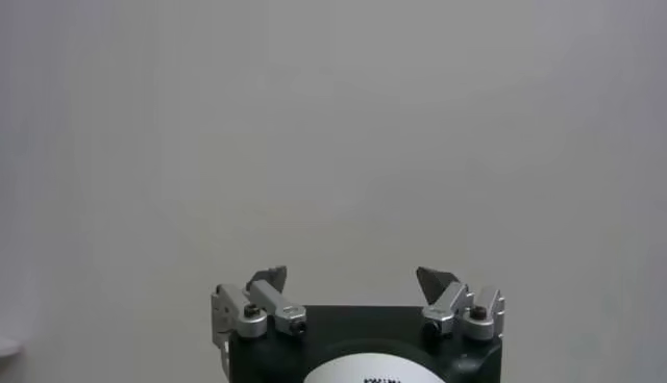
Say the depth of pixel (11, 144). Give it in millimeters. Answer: The depth is 764 mm.
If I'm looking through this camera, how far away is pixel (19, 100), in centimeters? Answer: Approximately 76 cm.
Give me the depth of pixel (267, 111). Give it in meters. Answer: 0.61 m.
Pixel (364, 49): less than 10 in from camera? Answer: Nope.
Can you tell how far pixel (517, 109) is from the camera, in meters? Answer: Somewhere near 0.53 m.
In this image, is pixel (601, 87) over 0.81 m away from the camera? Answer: Nope.
